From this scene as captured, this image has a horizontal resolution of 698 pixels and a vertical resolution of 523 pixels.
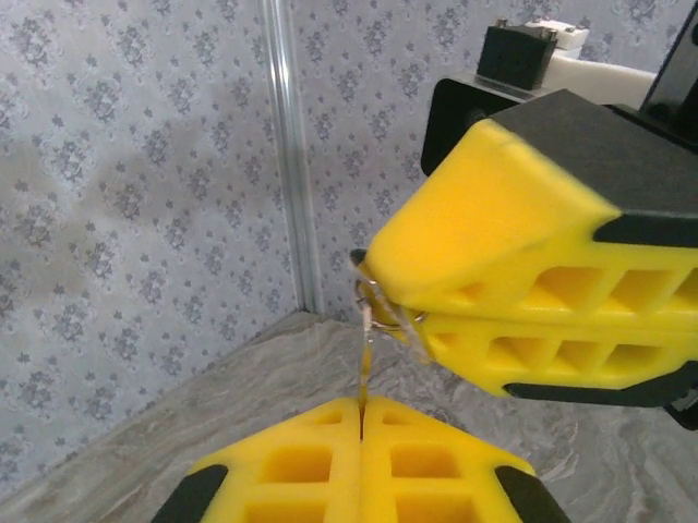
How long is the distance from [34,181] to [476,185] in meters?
0.581

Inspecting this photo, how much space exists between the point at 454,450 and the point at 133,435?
0.634m

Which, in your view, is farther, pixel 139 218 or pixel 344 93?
pixel 344 93

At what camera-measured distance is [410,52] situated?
2.082ft

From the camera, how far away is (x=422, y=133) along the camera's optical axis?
669 mm

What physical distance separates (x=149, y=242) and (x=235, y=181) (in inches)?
7.20

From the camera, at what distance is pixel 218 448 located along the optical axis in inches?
21.45

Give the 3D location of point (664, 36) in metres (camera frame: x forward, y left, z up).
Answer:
(0.471, -0.345, 0.251)

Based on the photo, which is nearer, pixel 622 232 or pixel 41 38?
pixel 622 232

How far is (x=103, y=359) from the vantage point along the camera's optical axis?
23.06 inches

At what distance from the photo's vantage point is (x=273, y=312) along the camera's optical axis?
33.78 inches

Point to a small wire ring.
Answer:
(376, 308)

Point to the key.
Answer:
(364,365)

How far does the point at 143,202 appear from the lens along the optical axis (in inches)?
23.92

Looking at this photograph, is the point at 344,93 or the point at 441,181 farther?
the point at 344,93

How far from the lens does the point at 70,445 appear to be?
562mm

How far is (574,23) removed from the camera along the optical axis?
0.512 metres

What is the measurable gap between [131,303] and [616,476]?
25.59 inches

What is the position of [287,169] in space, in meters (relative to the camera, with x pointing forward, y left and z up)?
(0.817, 0.128, 0.177)
